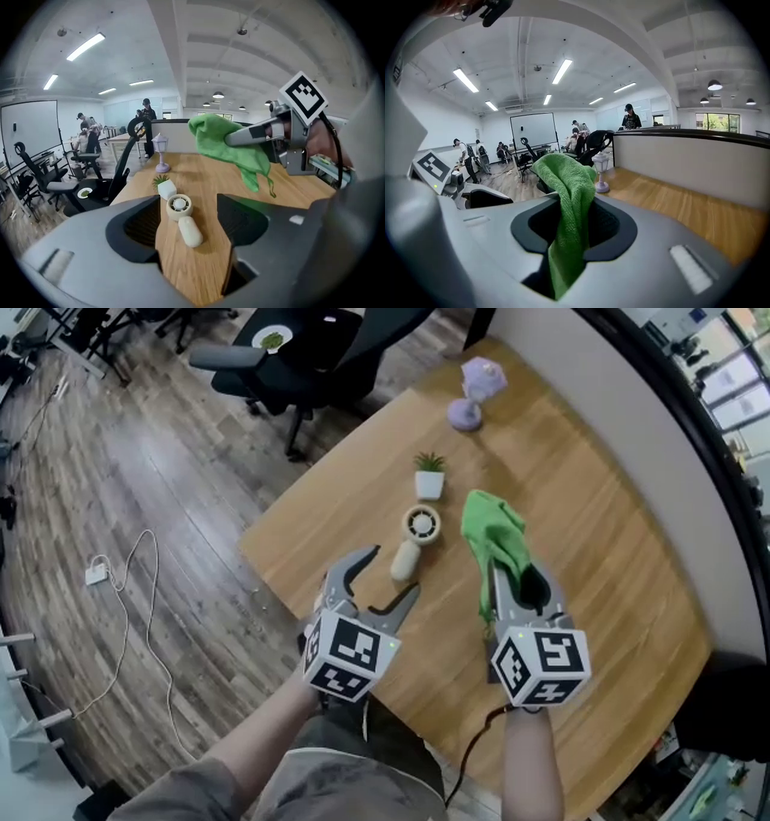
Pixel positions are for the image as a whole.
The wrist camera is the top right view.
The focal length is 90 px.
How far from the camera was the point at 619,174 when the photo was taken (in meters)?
0.531

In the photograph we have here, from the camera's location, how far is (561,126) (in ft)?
17.959

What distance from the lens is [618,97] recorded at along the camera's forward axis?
4881 mm

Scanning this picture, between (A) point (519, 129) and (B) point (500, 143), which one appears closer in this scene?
(A) point (519, 129)

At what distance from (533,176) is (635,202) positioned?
2.724m

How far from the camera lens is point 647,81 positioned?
3.178 metres

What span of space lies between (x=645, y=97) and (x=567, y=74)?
4.052 meters

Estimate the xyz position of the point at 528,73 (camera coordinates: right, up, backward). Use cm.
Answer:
(-185.4, 295.3, -259.4)

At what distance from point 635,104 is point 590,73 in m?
2.943

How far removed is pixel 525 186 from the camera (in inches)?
76.43

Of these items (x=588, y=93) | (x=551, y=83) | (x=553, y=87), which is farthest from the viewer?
(x=588, y=93)

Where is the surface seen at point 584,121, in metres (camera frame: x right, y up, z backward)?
(0.518, 2.060, -6.120)

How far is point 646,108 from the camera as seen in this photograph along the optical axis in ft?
12.605

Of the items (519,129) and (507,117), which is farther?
(507,117)

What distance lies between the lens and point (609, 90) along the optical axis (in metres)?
5.031

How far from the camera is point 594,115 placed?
647.8 cm

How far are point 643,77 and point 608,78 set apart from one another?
1872 mm
